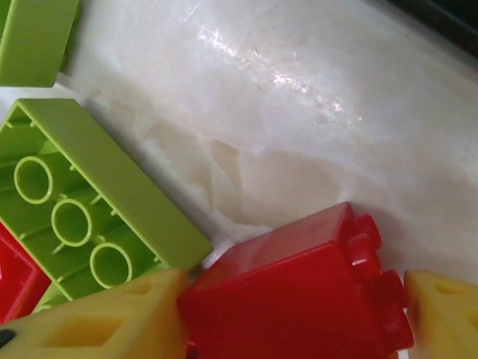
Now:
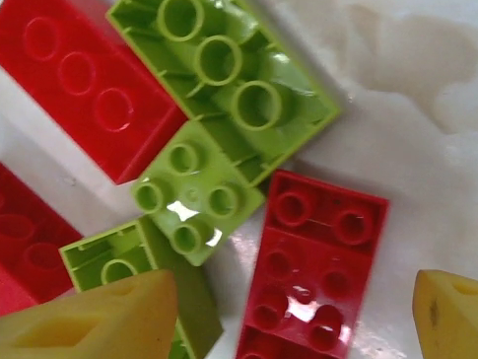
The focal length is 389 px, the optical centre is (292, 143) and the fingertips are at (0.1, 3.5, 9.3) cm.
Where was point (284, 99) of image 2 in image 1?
[134, 258]
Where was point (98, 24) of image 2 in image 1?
out of view
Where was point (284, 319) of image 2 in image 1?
out of view
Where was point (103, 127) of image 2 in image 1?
out of view
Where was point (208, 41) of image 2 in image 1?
[61, 204]
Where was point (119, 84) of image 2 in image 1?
out of view
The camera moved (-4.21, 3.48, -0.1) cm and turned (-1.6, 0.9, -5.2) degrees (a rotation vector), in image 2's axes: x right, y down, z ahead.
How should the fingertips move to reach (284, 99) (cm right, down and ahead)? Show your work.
Match in image 1: (134, 258)
Lens distortion: small
Without the rotation = (134, 258) rotated by (1.6, -0.9, 5.2) degrees = (119, 232)
Parallax in x = 119 − 284 = -165 px
Pixels from centre = 119 − 292 = -173 px
Depth = (focal length × move right − pixels from centre × move ahead) / parallax = (389 × (-4.21) − (-173) × (-0.1)) / (-165) = (-1637.69 − 17.3) / (-165) = -1654.99 / (-165) = 10.0 cm
Right of the camera = (x − centre x) × depth / focal length = (284 − 292) × 10.0 / 389 = -0.2 cm
Down from the camera = (y − centre y) × depth / focal length = (99 − 143) × 10.0 / 389 = -1.1 cm
Offset = (right, down, depth) − fingertips = (-0.2, -1.1, 10.0) − (0.1, 3.5, 9.3) = (-0.3, -4.6, 0.7) cm
Between the fingers? no
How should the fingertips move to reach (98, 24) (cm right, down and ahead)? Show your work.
Match in image 1: out of view, so can't triangulate
Estimated depth ≈ 11.0 cm
Right of the camera = (x − centre x) × depth / focal length = (98 − 292) × 11.0 / 389 = -5.5 cm
Down from the camera = (y − centre y) × depth / focal length = (24 − 143) × 11.0 / 389 = -3.4 cm
Offset = (right, down, depth) − fingertips = (-5.5, -3.4, 11.0) − (0.1, 3.5, 9.3) = (-5.6, -6.9, 1.7) cm
Between the fingers? no
